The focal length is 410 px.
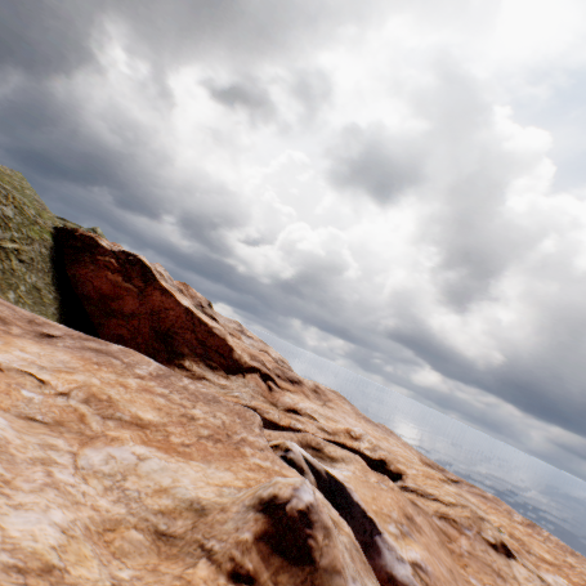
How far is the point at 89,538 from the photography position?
12.0 m

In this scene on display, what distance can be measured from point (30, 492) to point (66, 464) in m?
2.81

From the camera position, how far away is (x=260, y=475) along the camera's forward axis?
20.1m

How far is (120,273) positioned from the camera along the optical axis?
4196 centimetres

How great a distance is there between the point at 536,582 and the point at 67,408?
32.0 m

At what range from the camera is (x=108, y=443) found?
1745cm

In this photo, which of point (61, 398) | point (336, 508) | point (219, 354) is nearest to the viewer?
point (61, 398)

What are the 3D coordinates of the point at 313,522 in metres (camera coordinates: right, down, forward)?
(0.69, 7.93, 14.82)

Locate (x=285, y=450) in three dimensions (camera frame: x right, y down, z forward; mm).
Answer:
(-458, 8505, 22941)

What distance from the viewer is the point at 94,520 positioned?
13.0 metres

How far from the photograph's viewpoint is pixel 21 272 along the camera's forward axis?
34.7m

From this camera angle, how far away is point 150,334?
39.0 m

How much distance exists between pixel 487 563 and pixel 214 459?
808 inches

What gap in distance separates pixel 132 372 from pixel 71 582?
16155mm

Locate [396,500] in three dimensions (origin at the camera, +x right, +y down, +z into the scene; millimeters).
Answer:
(6048, 12213, 25294)

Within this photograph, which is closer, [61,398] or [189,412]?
[61,398]

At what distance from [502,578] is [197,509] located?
23.3 metres

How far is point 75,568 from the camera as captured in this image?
10145 mm

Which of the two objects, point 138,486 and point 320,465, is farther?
point 320,465

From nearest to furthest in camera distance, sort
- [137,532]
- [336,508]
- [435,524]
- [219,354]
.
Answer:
[137,532] < [336,508] < [435,524] < [219,354]

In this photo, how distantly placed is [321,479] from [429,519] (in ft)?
32.7

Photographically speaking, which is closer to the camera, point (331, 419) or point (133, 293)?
point (133, 293)

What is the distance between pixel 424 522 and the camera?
26.6 meters
